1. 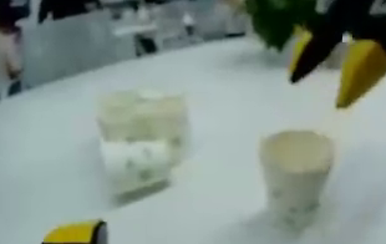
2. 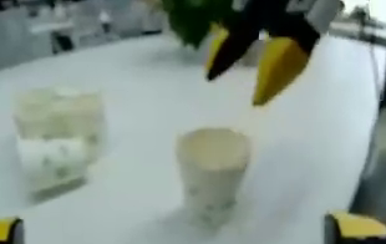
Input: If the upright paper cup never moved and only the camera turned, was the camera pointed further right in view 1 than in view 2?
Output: No
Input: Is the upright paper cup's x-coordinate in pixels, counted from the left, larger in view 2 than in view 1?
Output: No
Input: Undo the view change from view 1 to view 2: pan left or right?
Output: Left
